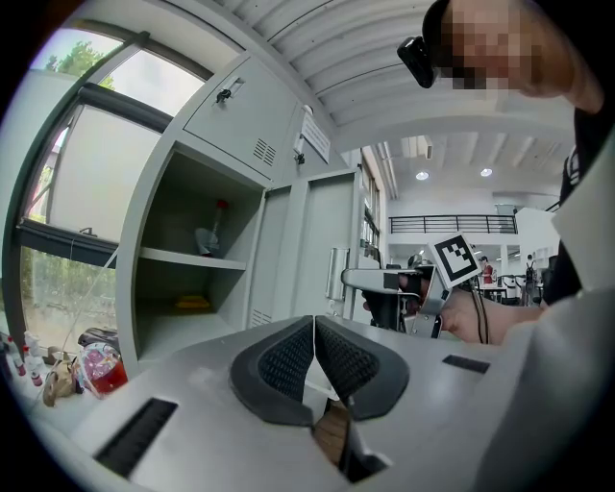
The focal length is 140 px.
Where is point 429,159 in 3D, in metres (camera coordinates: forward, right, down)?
(3.927, 4.338, -3.121)

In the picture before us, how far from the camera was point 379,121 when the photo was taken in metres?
1.20

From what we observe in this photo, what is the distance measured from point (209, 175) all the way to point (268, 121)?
0.800 ft

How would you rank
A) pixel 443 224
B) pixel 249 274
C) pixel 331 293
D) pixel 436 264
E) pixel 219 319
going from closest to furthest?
pixel 436 264, pixel 331 293, pixel 249 274, pixel 219 319, pixel 443 224

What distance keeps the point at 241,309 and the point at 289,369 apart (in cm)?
36.3

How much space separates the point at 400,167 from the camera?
187.76 inches

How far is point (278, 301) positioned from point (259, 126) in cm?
46.3

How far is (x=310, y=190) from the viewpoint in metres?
0.30

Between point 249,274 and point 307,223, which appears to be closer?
point 307,223

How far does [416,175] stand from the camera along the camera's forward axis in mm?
4791

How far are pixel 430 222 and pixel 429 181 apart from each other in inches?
70.45

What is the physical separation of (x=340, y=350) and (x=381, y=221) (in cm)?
627.3

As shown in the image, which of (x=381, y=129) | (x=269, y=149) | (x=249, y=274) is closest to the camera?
(x=249, y=274)

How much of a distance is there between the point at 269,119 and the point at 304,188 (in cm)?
29.4

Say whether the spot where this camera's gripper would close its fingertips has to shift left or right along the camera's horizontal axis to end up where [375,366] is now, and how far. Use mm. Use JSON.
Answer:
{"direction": "right", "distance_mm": 21}

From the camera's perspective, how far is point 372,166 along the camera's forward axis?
4.43m

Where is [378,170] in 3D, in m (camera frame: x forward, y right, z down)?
(4.546, 2.435, -2.677)

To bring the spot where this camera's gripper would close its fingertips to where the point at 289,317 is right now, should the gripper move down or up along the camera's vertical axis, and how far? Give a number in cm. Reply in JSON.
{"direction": "down", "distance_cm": 8.2}

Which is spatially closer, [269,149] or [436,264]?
[436,264]

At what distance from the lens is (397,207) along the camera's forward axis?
5.81 meters

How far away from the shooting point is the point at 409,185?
5.42 meters

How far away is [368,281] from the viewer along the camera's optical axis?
192 millimetres

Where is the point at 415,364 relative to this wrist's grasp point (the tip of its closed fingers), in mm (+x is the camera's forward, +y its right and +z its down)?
(-67, 37, -2)

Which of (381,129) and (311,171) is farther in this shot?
(381,129)

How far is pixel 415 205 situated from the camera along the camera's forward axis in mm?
5350

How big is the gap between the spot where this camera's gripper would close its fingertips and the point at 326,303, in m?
0.13

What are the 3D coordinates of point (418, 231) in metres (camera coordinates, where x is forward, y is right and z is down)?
(5.354, 4.659, -0.626)
